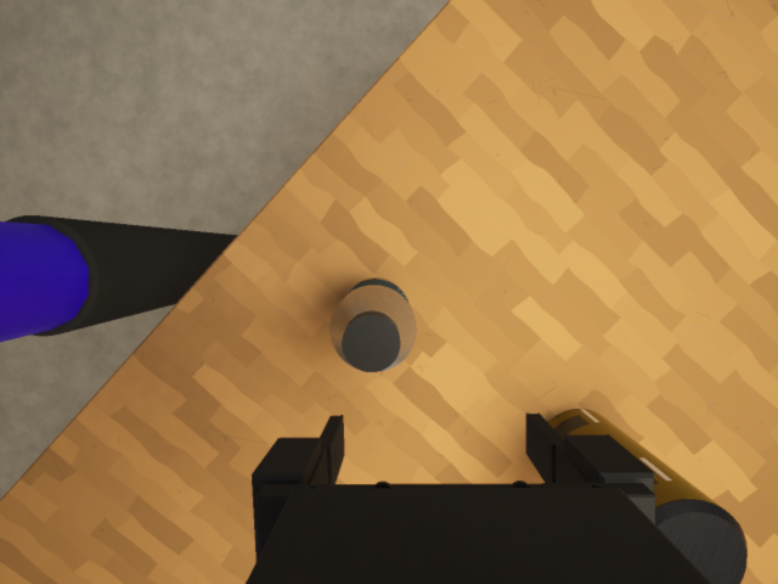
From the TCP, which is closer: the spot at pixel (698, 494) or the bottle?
the bottle
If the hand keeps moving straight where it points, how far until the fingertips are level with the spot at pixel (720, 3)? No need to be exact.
154 mm
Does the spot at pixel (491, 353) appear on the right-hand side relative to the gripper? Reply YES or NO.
YES
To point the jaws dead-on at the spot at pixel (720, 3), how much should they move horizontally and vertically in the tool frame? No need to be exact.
right: 220 mm; up: 261 mm
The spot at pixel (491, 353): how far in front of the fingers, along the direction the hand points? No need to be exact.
156 mm
